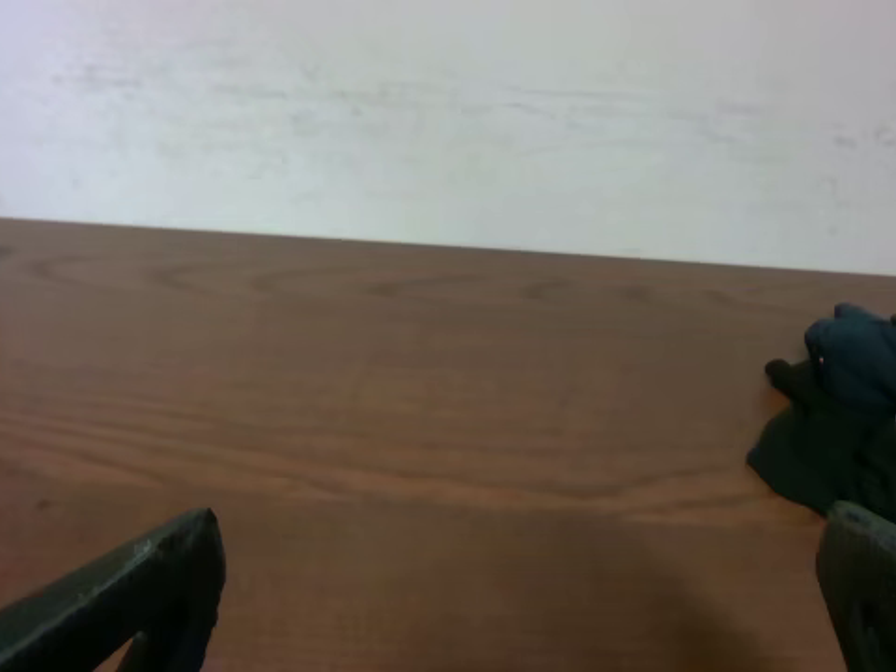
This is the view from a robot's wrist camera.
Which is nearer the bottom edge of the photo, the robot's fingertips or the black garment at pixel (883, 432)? The robot's fingertips
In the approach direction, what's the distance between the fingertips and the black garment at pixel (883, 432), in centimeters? 21.1 centimeters
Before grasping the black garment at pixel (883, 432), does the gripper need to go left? No
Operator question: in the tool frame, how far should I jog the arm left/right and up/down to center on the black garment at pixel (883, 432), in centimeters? Right: 20.3 centimeters and down: 11.7 centimeters
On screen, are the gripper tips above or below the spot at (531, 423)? Below
